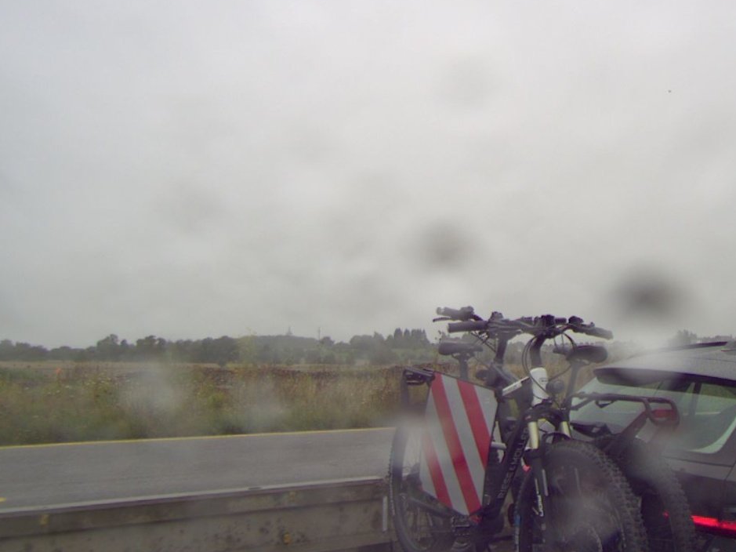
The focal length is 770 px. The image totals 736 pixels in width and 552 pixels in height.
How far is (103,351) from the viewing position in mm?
31900

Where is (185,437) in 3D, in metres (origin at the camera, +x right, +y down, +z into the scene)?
(-2.44, 2.12, 10.84)

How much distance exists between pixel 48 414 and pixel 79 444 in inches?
93.1

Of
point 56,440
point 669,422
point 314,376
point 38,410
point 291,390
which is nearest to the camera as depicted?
point 291,390

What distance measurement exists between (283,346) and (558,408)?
0.99m

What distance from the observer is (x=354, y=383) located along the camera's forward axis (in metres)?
2.36

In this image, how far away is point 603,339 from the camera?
10.5 feet

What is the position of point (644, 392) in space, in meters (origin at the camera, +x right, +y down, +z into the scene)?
(0.99, 0.40, 2.64)

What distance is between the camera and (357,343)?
8.00 feet

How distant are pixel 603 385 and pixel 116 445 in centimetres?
860

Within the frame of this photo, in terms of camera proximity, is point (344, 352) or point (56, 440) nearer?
point (344, 352)

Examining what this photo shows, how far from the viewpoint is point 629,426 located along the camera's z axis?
252 centimetres

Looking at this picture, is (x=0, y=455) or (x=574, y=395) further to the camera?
(x=0, y=455)

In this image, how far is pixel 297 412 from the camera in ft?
7.77

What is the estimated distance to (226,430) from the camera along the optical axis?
1158 cm

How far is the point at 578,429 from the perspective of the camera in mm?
2536

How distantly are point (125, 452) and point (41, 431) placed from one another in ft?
9.96

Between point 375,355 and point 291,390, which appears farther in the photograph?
point 375,355

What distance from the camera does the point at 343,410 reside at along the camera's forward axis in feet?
7.79

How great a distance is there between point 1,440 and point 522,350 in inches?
387

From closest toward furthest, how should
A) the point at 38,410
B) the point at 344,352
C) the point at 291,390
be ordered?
the point at 291,390 → the point at 344,352 → the point at 38,410

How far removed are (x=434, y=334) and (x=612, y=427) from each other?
737 inches

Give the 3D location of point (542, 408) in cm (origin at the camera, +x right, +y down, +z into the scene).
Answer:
(62, 45, 268)
